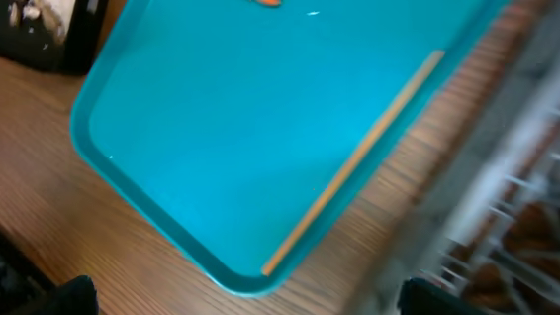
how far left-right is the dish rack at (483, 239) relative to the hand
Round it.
Roughly 7 inches to the right.
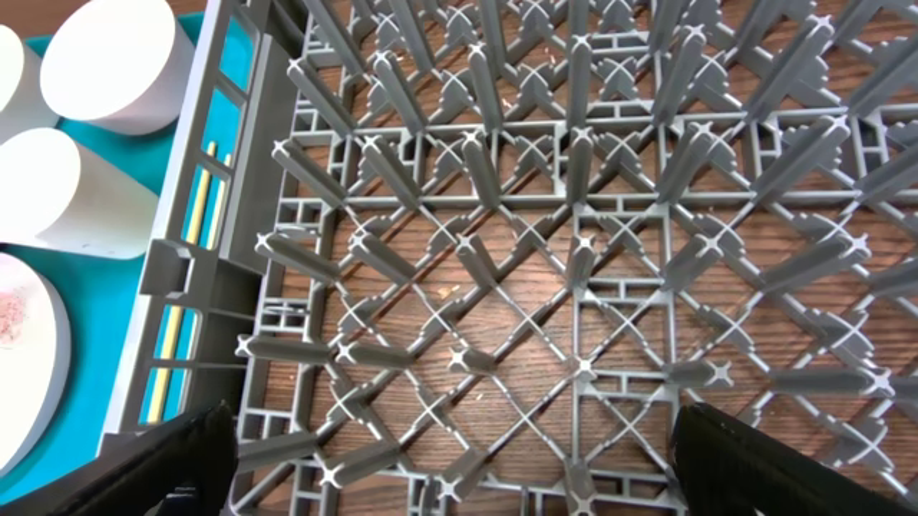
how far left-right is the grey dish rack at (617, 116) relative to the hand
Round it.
Roughly 4 inches to the right.
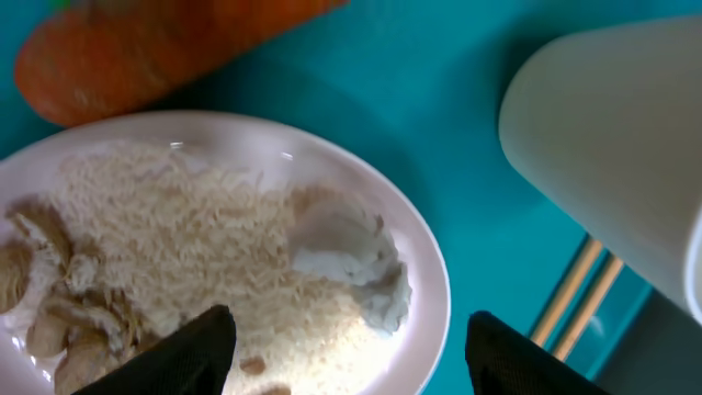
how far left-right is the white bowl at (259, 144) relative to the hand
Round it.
Roughly 1 inch to the left.
